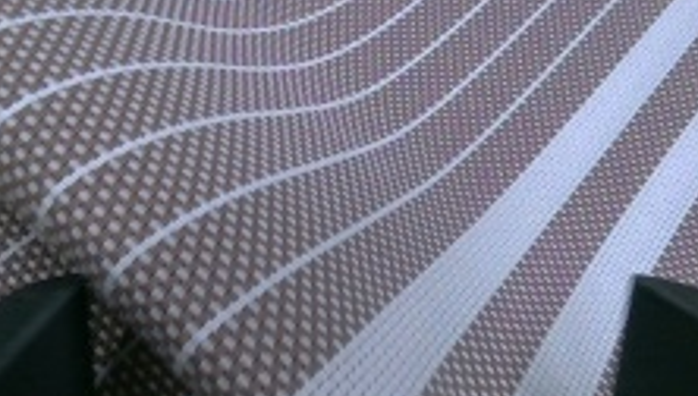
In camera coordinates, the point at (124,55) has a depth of 9.8 cm.
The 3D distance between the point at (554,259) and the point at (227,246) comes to 7.4 cm.
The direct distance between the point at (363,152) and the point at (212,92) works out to 3.5 cm.
